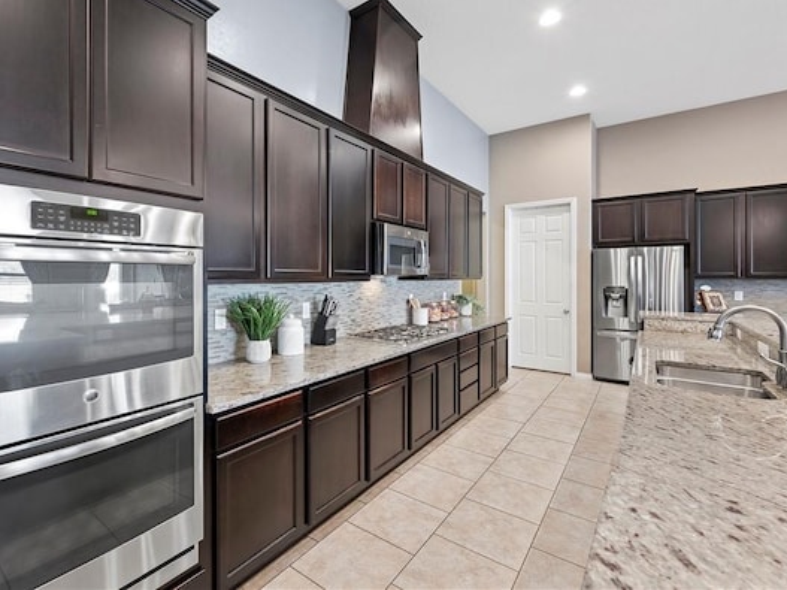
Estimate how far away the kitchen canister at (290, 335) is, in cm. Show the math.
Opposite edges: (291, 314), (291, 356)
Actual span: about 27.0 cm
Span in the image = 356 - 314 = 42 px
Focal length: about 390 px
Distance = focal length * actual span / span in the image = 390 * 27.0 / 42 = 250.7 cm
